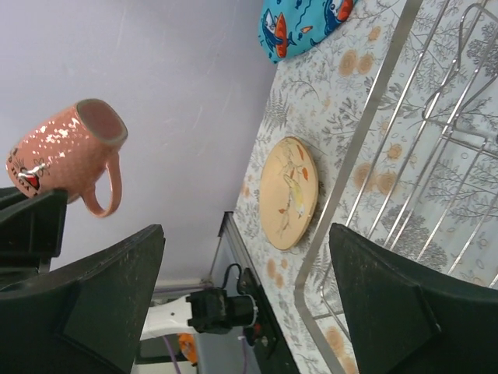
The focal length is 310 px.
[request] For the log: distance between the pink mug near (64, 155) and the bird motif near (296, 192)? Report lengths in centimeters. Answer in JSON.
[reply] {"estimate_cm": 38.6}
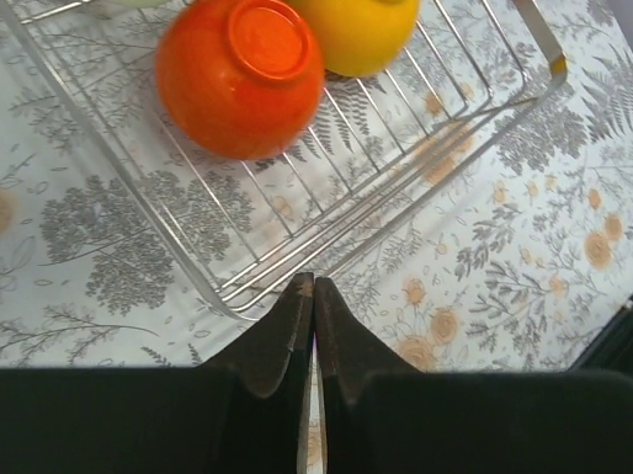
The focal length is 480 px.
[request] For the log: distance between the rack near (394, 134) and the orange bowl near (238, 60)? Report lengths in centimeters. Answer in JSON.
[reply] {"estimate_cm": 18.1}
